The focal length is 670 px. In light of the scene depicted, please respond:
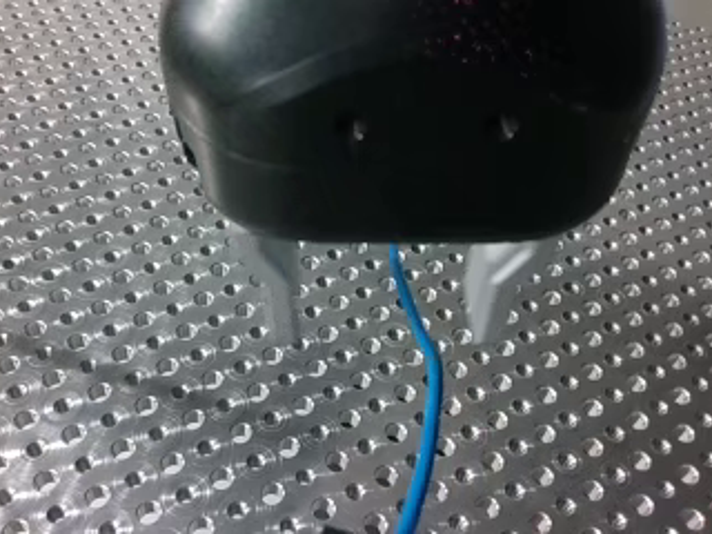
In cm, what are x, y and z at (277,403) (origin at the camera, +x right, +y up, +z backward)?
(-3.3, -5.7, -28.0)

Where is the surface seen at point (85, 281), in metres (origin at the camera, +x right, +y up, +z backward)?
(-0.125, -0.007, -0.310)

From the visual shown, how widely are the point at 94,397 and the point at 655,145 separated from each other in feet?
1.244

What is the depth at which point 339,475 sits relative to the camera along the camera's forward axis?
0.858 ft

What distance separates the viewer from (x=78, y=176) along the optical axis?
1.173 ft

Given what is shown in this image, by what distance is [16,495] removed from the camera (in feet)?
0.783

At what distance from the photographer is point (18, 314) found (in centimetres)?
29.2

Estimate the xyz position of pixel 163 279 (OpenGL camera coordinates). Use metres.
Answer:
(-0.091, -0.006, -0.317)

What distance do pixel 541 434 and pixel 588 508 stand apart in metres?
0.035

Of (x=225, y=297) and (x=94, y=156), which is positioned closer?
(x=225, y=297)

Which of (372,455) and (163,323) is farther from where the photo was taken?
(163,323)

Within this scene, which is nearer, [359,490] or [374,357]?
[359,490]

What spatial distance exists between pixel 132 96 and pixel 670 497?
356 mm

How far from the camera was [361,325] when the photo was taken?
0.317 metres

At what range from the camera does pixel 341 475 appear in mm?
262

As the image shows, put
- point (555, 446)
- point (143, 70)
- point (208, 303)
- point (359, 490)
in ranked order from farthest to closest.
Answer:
1. point (143, 70)
2. point (208, 303)
3. point (555, 446)
4. point (359, 490)

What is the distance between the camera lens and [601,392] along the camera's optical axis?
1.008 ft

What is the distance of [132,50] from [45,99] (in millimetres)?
75

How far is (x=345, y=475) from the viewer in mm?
262

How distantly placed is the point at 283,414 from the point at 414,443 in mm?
55

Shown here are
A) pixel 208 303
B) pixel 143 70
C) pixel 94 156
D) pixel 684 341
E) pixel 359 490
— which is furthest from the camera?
pixel 143 70

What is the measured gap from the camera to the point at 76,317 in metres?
0.298

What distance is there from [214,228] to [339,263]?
6.7 cm
